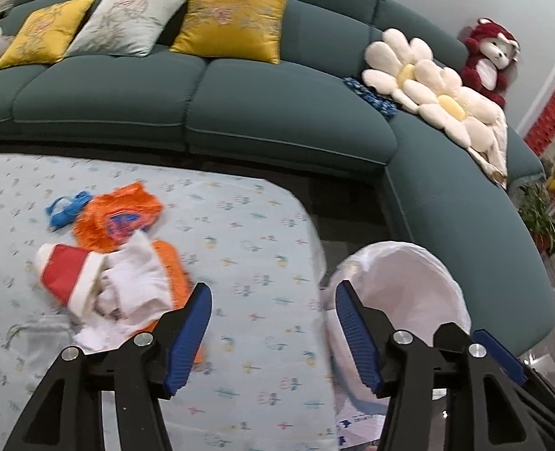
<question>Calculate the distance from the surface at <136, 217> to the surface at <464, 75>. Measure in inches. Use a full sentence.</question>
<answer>The surface at <464, 75> lies at a distance from the surface at <136, 217> of about 71 in.</answer>
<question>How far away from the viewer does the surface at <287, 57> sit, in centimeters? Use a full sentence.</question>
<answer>From the viewpoint of this photo, the surface at <287, 57> is 101 cm away.</answer>
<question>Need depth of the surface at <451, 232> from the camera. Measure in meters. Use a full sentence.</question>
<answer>The surface at <451, 232> appears at a camera distance of 0.61 m.</answer>
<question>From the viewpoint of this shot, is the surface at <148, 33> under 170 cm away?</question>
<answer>yes</answer>
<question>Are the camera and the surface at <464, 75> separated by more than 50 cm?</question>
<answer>yes</answer>
